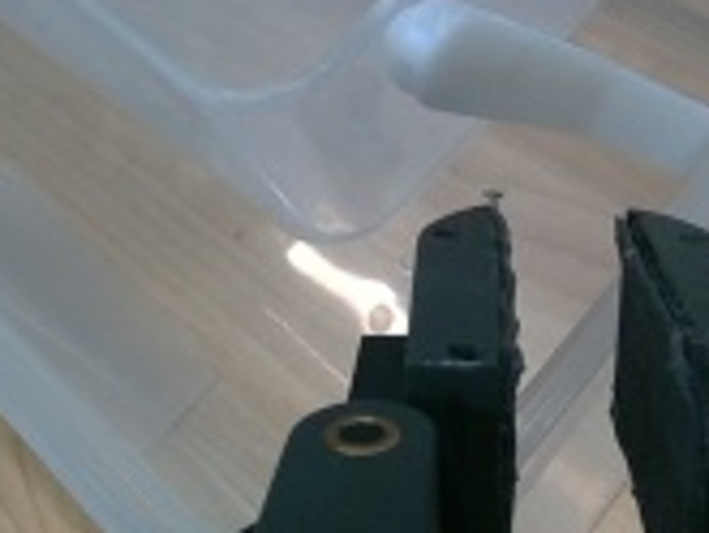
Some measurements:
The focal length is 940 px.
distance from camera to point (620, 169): 9 inches
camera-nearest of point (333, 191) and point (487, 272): Point (487, 272)
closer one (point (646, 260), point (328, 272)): Point (646, 260)
